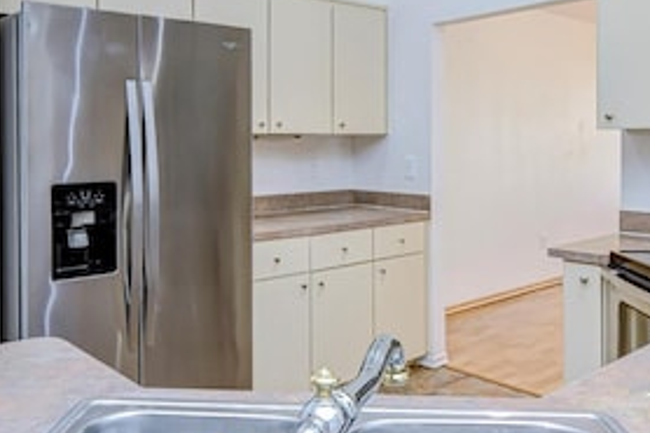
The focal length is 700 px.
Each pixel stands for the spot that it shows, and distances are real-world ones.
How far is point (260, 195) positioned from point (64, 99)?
1773 mm

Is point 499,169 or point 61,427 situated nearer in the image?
point 61,427

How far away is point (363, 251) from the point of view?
3.73 m

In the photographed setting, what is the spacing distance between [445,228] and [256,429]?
126 inches

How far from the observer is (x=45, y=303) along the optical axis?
231 cm

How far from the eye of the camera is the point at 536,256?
600 centimetres

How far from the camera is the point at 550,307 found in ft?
18.0

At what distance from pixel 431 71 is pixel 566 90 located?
2692mm

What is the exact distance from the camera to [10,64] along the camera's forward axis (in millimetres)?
2265

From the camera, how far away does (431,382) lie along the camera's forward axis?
12.9 ft

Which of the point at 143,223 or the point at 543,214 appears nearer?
the point at 143,223

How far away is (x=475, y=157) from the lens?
17.3 ft

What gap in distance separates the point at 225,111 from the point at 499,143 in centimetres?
325

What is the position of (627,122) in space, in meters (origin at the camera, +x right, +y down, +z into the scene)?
(1.23, -0.39, 2.88)

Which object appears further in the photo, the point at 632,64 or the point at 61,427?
the point at 632,64

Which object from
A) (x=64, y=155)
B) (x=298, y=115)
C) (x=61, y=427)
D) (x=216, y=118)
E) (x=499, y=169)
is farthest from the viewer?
(x=499, y=169)

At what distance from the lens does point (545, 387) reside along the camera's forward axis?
379cm

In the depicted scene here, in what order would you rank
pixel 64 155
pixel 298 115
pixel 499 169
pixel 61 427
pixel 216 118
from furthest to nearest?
pixel 499 169 > pixel 298 115 > pixel 216 118 > pixel 64 155 > pixel 61 427

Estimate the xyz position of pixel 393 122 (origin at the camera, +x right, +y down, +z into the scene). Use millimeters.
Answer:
(407, -575, 4169)

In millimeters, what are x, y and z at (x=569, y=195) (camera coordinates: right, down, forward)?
(2141, -217, 6295)

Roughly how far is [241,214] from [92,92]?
81 centimetres

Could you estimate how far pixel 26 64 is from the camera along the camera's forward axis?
2180 millimetres

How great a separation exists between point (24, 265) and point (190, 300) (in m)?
0.66
